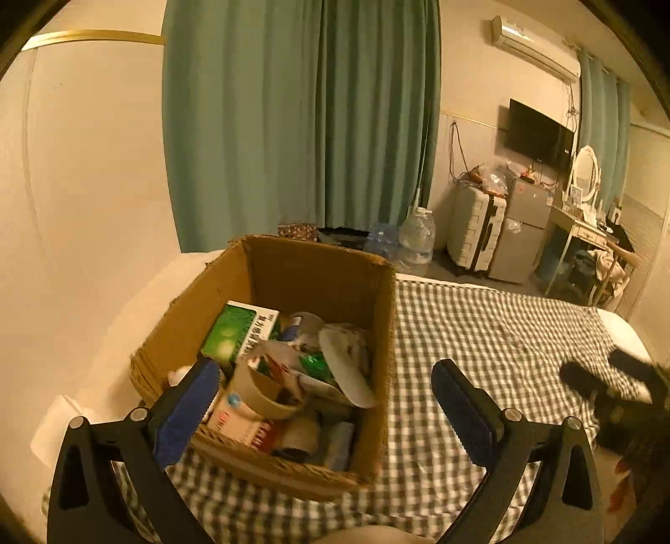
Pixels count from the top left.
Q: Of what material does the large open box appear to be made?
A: Brown corrugated cardboard
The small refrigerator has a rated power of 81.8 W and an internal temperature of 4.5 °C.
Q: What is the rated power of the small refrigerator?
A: 81.8 W
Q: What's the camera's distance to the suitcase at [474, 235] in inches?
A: 58.2 inches.
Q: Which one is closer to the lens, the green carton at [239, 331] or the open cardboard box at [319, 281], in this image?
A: The green carton.
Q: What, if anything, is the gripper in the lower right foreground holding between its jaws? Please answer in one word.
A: Nothing
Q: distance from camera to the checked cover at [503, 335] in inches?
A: 15.8 inches.
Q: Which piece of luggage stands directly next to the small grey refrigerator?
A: The white suitcase
